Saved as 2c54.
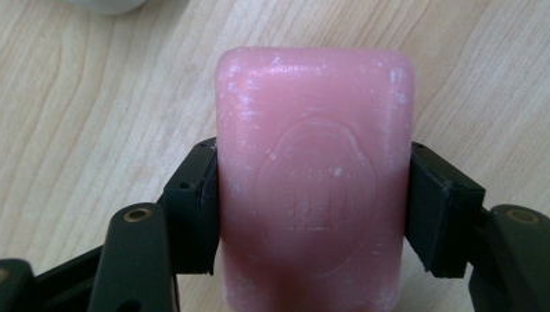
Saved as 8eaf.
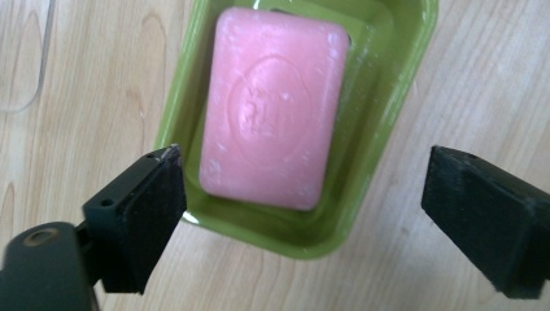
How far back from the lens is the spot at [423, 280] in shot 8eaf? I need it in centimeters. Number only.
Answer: 16.1
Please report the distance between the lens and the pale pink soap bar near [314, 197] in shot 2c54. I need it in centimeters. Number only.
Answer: 7.5
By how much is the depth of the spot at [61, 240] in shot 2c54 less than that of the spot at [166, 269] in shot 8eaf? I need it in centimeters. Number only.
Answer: 3.2
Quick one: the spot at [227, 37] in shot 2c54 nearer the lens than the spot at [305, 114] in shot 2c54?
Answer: No.
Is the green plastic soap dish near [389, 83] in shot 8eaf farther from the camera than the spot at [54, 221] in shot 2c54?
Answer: No.
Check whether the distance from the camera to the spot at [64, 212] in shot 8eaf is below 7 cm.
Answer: No.
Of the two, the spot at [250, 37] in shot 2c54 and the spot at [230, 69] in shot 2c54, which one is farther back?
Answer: spot at [250, 37] in shot 2c54
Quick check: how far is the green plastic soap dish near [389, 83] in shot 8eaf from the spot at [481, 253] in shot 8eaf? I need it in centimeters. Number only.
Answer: 6.9
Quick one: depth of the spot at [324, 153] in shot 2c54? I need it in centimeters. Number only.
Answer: 7.3
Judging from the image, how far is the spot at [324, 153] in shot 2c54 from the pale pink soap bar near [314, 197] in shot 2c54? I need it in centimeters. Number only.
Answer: 1.1
